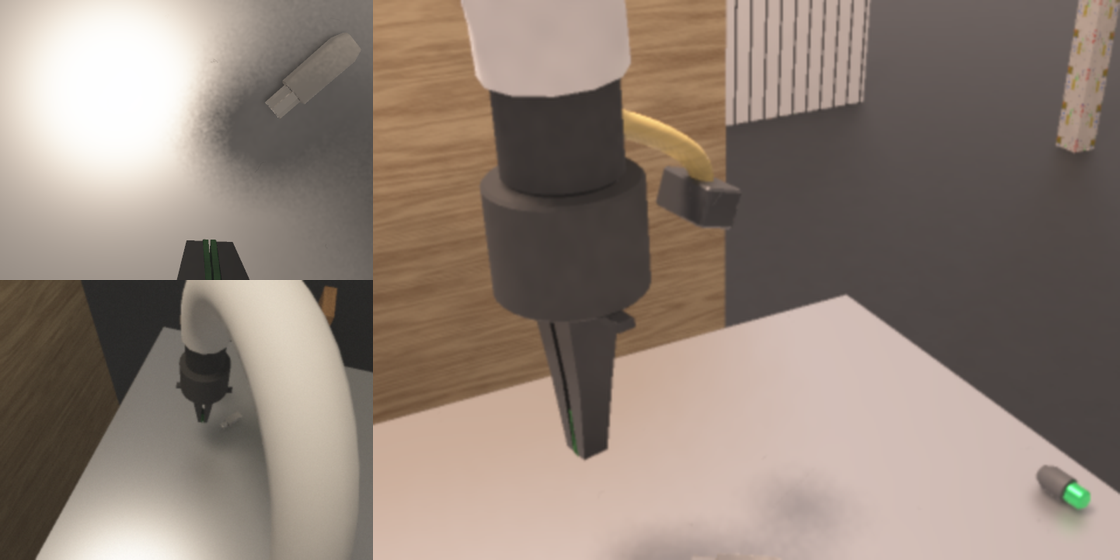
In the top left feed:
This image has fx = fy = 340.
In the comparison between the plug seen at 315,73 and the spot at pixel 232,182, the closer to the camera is the plug seen at 315,73.
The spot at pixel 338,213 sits 228 mm from the camera.
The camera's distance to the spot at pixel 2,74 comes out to 197 mm.
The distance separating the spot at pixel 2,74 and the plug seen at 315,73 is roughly 180 mm.
